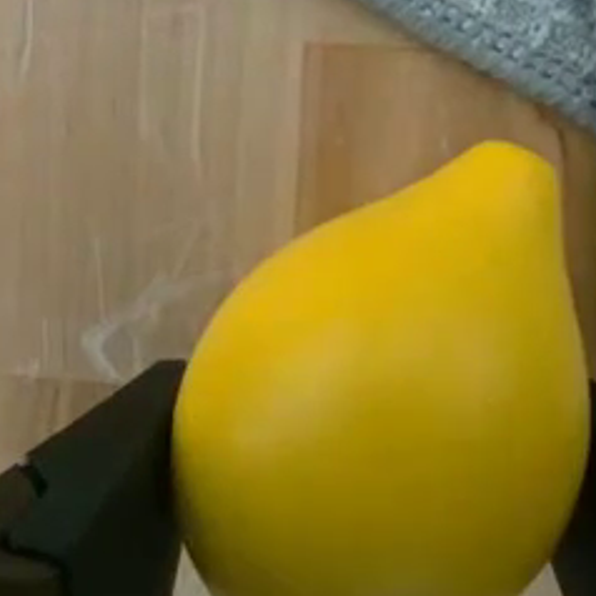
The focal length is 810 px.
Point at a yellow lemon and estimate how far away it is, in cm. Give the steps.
Location: (384, 411)
Edges: (173, 443), (586, 380)
Apparent span = sqrt((586 - 173)^2 + (443 - 380)^2) = 418 px
Real span ≈ 4.2 cm
Depth = focal length * real span / apparent span = 810 * 4.2 / 418 = 8.1 cm
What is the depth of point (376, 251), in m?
0.081
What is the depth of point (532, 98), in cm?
10.2
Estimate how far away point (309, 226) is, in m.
0.108
